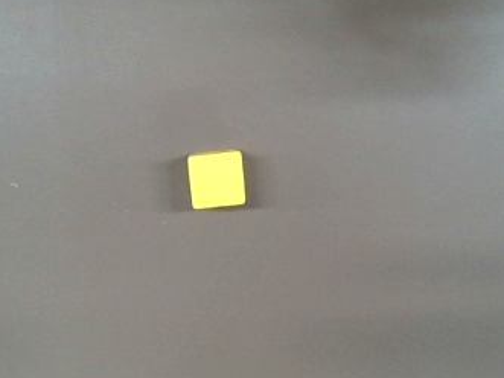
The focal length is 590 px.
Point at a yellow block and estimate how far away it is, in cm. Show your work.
Pixel: (216, 182)
Edges: (214, 151), (219, 206)
Span in the image = √((219 - 214)² + (206 - 151)²) = 55 px
Real span ≈ 5.0 cm
Depth = focal length × real span / span in the image = 590 × 5.0 / 55 = 53.6 cm
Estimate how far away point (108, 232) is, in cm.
60.1
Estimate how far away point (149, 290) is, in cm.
61.1
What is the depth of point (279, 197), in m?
0.596
